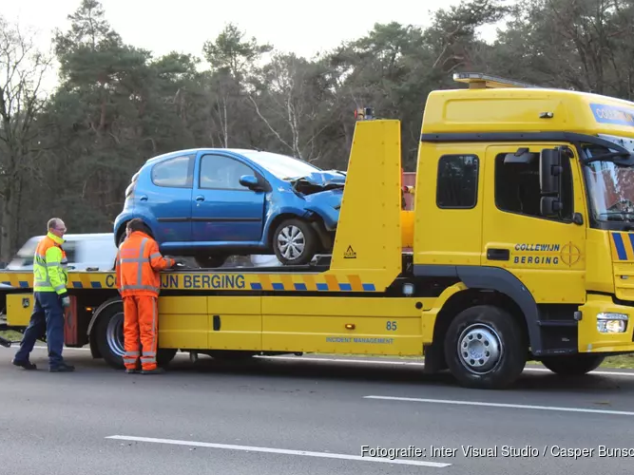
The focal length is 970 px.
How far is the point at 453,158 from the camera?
989 cm

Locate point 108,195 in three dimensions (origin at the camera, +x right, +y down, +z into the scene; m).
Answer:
(-10.98, -2.23, 51.45)

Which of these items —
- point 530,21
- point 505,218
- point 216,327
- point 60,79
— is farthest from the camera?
point 60,79

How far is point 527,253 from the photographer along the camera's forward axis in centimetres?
958

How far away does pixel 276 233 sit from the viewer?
438 inches

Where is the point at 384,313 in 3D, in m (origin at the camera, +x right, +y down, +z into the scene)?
(0.73, 0.82, 10.45)

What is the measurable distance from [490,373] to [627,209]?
212cm

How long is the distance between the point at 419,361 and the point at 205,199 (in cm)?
382

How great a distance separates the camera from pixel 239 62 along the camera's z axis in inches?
2157

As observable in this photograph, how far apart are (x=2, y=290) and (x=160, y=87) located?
40027 millimetres

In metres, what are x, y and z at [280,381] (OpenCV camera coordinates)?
(-0.41, 1.63, 10.99)

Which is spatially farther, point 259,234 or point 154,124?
point 154,124

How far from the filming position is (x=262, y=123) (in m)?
50.2

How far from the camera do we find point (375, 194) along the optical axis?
34.1 feet

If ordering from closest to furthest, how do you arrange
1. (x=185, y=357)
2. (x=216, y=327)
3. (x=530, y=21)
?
(x=216, y=327)
(x=185, y=357)
(x=530, y=21)

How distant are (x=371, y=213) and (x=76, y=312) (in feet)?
14.6

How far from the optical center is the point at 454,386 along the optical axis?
10.4 metres

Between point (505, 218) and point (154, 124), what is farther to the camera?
point (154, 124)

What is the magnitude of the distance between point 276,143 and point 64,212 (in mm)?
11673

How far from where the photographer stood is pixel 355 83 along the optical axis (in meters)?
46.9

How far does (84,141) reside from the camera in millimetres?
51122

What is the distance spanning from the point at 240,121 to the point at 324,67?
6170 millimetres

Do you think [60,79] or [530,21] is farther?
[60,79]
